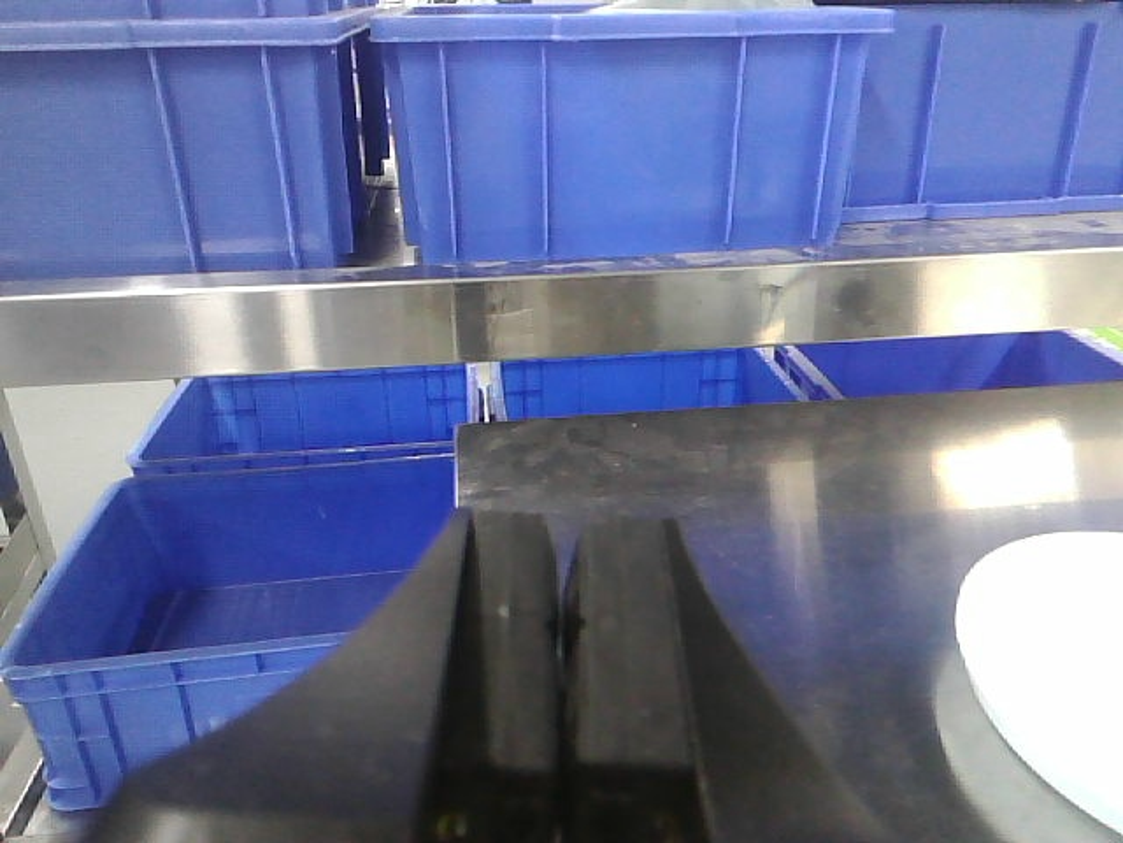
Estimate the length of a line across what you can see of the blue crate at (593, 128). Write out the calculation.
Actual size ~ 32.9 cm
Opposite edges: (395, 135), (855, 119)
Size in pixels = sqrt((855 - 395)**2 + (135 - 119)**2) = 460 px
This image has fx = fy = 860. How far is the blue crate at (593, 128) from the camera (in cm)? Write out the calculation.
Depth = focal length * actual size / size in pixels = 860 * 32.9 / 460 = 61.5 cm
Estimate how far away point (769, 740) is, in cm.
7.4
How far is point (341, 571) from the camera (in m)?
1.149
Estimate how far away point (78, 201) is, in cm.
56.3
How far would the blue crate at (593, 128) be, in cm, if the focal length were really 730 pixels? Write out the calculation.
Depth = focal length * actual size / size in pixels = 730 * 32.9 / 460 = 52.2 cm
